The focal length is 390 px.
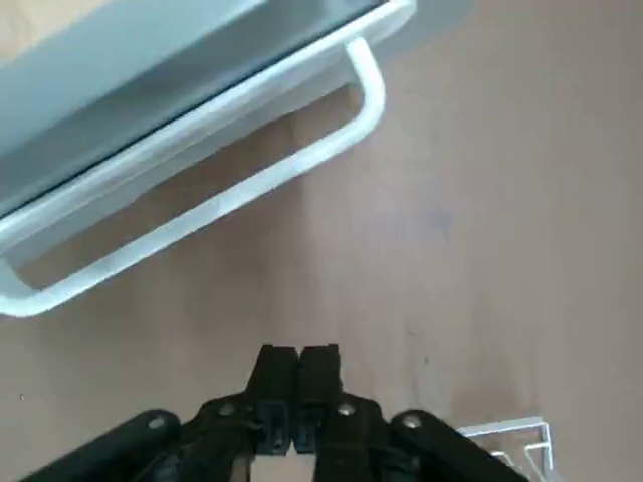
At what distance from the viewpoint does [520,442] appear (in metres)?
0.440

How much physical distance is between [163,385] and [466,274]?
0.353 meters

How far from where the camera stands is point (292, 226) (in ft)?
1.308

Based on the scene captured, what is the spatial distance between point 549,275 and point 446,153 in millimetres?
171

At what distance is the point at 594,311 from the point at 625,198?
0.123 metres

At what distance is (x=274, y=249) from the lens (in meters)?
0.403

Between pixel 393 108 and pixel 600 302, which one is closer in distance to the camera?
pixel 393 108

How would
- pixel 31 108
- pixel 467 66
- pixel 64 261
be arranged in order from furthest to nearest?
pixel 64 261 > pixel 467 66 > pixel 31 108

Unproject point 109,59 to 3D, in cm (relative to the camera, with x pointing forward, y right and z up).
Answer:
(8.7, -4.9, 4.2)

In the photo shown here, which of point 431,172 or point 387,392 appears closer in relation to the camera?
point 431,172

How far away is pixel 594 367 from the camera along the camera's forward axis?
425mm

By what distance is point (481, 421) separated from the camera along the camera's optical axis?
0.437 metres

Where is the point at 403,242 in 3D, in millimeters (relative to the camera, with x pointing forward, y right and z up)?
(401, 81, 3)

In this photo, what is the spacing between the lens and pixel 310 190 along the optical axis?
1.288ft

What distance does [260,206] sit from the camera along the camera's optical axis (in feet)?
1.297

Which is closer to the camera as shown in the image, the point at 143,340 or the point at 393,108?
the point at 393,108

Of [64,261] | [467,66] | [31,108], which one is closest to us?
[31,108]

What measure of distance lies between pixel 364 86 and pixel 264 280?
0.989 ft

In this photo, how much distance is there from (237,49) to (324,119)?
0.283 meters

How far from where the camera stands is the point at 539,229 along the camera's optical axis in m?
0.399

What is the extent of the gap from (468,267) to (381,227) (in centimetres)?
10.2

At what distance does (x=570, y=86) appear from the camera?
37.4cm

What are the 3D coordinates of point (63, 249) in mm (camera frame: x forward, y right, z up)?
(404, -273, -5)
